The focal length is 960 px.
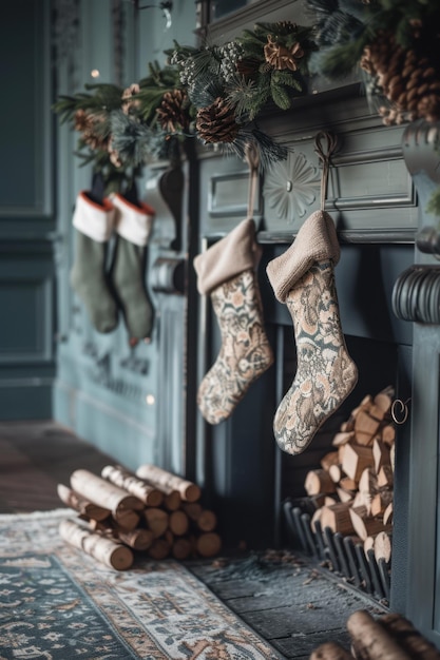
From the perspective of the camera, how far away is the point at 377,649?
1906mm

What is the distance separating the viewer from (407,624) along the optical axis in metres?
2.03

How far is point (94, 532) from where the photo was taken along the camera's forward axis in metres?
3.21

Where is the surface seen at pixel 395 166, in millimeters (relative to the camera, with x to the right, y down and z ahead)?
(434, -406, 2365)

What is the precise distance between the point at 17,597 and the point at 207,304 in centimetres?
117

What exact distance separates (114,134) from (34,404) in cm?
271

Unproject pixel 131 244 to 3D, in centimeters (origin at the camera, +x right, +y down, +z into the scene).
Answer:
(-38, -37, 409)

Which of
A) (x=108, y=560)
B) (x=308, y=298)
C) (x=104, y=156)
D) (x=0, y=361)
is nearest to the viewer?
(x=308, y=298)

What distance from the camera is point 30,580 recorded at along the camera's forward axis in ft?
9.57

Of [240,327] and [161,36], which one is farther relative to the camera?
[161,36]

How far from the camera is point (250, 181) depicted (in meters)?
2.98

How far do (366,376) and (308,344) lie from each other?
36 centimetres

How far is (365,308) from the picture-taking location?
254 centimetres

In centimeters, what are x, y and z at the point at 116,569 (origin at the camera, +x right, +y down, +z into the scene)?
(-33, 76, 302)

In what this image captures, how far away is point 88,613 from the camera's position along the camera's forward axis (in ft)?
8.69

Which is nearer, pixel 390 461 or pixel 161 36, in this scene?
pixel 390 461

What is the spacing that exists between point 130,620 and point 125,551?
0.46 meters

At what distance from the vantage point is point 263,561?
3.10 meters

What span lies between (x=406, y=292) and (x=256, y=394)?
1.24m

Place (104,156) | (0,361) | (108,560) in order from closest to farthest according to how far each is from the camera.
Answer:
(108,560)
(104,156)
(0,361)

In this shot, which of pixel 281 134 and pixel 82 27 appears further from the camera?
pixel 82 27

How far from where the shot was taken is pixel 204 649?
2389 mm

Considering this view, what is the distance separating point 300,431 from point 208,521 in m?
0.82
